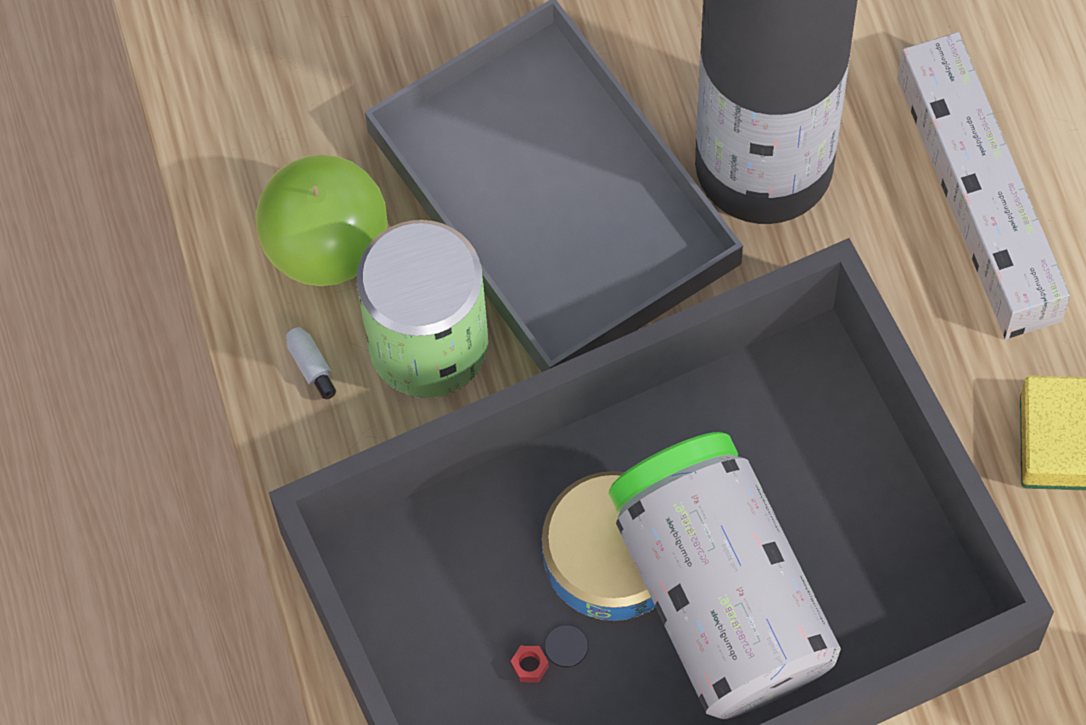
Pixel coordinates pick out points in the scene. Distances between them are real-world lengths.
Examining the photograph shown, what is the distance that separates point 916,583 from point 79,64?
3.811 feet

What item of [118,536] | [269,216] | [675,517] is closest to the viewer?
[675,517]

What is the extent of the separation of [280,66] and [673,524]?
17.51 inches

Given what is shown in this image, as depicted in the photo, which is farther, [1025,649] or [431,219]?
[431,219]

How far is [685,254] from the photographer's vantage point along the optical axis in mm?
2083

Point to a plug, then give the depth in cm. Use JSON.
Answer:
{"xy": [310, 362], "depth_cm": 204.7}

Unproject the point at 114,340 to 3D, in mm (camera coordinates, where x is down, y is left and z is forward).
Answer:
(-18, 359, 2799)

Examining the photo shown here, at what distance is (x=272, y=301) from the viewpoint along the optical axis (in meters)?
2.080

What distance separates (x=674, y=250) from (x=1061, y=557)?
306mm

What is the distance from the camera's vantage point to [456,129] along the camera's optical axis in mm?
2118

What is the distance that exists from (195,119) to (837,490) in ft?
1.557

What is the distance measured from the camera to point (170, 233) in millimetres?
2835

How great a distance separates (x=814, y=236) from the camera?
6.852 ft

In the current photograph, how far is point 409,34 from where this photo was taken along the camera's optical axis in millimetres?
2147

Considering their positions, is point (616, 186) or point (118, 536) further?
point (118, 536)

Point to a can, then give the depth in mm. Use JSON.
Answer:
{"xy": [423, 308], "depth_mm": 1956}

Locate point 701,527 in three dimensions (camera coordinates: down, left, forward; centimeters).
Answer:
(9.4, -9.0, 189.2)

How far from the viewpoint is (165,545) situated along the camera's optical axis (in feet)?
8.958

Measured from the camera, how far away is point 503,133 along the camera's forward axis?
2116mm
